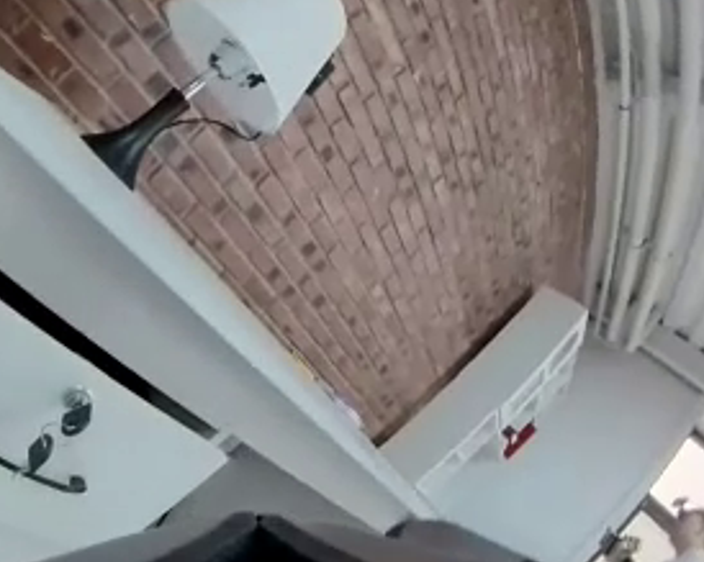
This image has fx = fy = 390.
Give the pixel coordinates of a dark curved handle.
(19, 460)
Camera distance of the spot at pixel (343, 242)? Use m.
1.14 metres.
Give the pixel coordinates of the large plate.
Not visible.
